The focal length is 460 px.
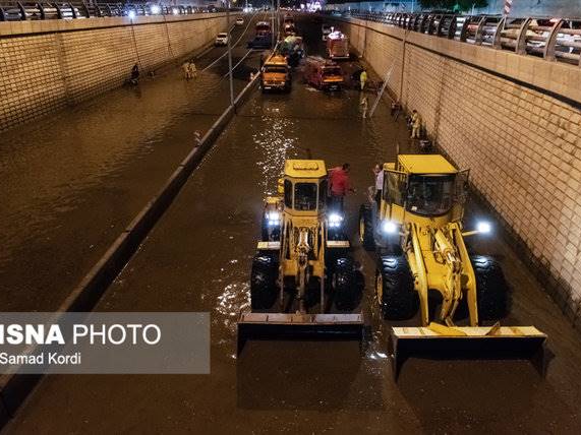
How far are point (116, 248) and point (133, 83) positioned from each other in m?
28.4

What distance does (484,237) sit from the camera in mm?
11962

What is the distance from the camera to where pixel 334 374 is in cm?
742

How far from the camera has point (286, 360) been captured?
7695 mm

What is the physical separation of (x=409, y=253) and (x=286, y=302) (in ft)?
8.54

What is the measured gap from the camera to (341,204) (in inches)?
447

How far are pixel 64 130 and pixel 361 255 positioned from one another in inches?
696

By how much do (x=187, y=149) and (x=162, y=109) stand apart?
31.0 feet

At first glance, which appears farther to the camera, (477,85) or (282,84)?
(282,84)

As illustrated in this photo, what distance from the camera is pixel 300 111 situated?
2803 centimetres

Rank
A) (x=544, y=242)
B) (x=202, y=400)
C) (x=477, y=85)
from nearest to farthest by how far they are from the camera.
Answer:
(x=202, y=400) → (x=544, y=242) → (x=477, y=85)

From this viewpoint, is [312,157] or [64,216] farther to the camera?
[312,157]

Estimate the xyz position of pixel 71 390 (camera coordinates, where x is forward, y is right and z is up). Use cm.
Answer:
(710, -342, -271)

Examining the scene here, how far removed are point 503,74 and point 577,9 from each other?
23.5 metres

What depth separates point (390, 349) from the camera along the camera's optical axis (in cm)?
777

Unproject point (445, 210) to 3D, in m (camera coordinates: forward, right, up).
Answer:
(8.37, 2.82, 0.12)

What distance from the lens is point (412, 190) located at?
27.9 feet

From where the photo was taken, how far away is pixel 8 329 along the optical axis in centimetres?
836

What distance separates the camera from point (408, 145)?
20.8 metres

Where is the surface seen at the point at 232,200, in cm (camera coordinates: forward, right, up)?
(1467, -187, 54)

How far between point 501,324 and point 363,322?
280cm

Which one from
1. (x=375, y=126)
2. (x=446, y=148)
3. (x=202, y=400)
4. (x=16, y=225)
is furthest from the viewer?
(x=375, y=126)

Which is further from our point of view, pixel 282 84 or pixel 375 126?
pixel 282 84
